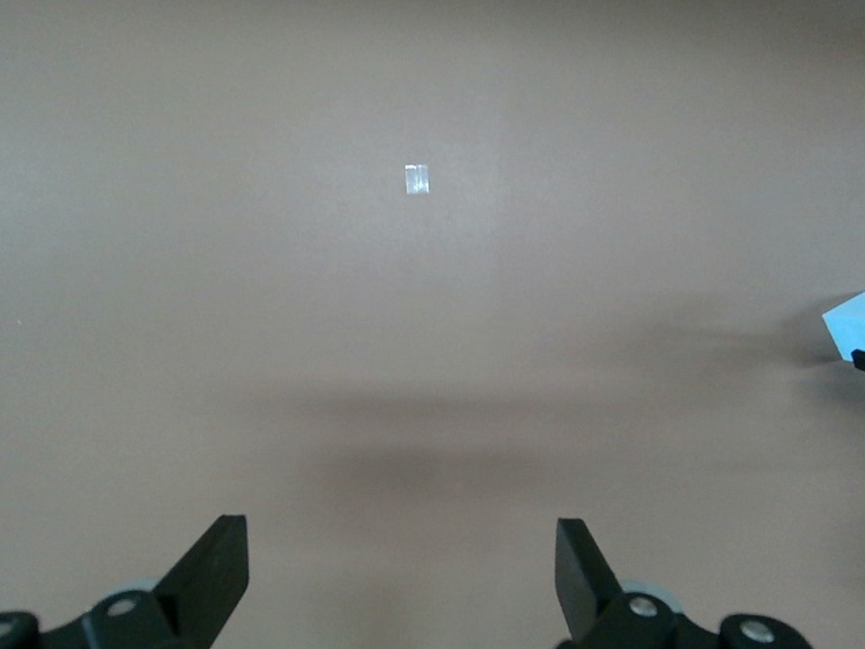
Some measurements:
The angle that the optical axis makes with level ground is 84 deg.
